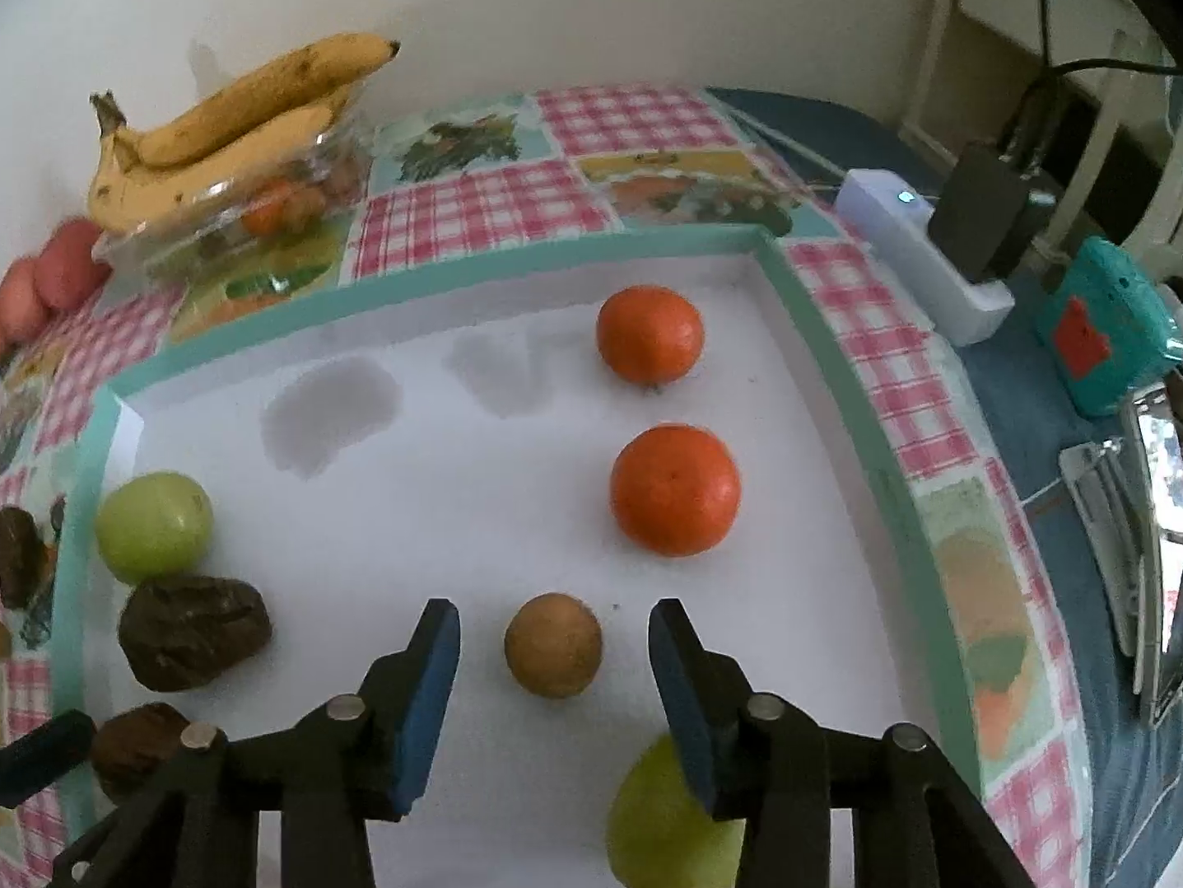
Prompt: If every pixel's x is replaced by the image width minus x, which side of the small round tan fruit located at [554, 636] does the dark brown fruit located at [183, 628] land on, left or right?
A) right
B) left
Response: A

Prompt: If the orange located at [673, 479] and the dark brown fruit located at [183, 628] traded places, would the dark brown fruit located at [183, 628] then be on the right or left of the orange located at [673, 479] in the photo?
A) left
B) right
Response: B

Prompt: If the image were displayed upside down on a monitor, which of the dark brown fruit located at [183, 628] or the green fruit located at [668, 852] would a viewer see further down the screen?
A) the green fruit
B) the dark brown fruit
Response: B

